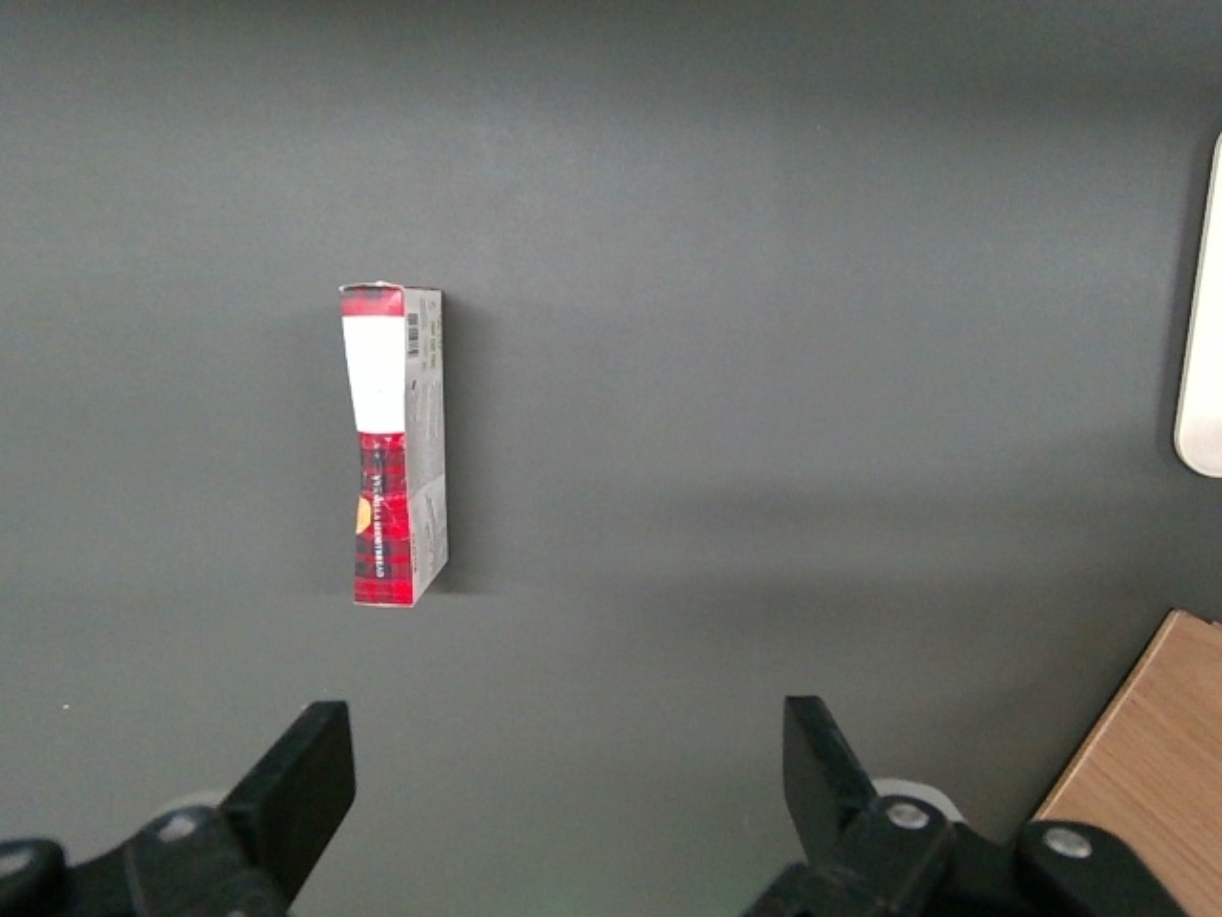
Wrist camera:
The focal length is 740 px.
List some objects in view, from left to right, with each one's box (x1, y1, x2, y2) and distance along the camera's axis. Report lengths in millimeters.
red plaid box: [340, 283, 449, 608], 452 mm
brown wooden box: [1037, 611, 1222, 917], 559 mm

